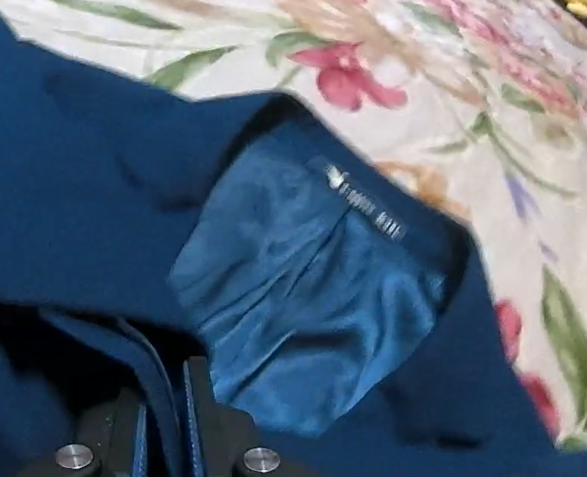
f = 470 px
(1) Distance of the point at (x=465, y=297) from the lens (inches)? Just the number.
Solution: 8.0
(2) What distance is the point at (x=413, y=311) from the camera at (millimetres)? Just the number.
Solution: 209
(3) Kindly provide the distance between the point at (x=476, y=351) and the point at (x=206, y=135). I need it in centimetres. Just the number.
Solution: 16.0
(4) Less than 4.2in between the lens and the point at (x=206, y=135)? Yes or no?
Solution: no
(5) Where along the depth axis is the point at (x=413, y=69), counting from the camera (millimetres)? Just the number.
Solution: 425
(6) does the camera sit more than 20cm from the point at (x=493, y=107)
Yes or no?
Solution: yes
